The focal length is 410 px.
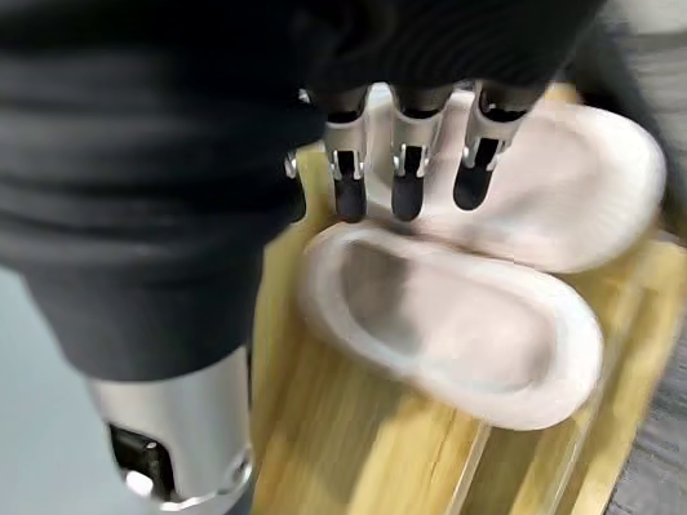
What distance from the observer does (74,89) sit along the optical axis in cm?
4.5

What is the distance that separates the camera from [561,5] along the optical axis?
67mm

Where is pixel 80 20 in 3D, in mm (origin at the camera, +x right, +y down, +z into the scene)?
(-26, -24, 42)

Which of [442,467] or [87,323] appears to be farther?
[442,467]

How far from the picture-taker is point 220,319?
0.202 feet

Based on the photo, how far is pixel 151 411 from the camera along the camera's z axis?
0.060m

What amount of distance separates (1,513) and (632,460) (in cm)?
71.2

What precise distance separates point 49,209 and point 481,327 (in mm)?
254

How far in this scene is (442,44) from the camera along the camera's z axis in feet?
0.233

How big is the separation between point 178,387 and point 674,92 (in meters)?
0.818

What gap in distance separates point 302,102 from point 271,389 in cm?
35.4

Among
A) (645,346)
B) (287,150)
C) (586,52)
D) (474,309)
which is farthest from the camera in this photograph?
(645,346)

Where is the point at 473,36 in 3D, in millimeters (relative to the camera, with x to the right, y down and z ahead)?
(21, -36, 70)

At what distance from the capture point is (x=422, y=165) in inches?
6.80

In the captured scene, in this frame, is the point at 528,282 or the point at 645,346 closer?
the point at 528,282

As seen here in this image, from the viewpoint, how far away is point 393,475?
30.6 centimetres

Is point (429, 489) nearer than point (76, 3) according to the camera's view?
No

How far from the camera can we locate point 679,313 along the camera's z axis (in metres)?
0.485

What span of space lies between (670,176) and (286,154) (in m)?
0.319

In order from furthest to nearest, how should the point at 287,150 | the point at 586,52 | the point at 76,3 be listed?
the point at 586,52
the point at 287,150
the point at 76,3

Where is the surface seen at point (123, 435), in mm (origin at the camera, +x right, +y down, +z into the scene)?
(-35, 28, 60)

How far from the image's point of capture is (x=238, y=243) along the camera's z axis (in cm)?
5.8

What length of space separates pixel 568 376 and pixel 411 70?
0.677ft
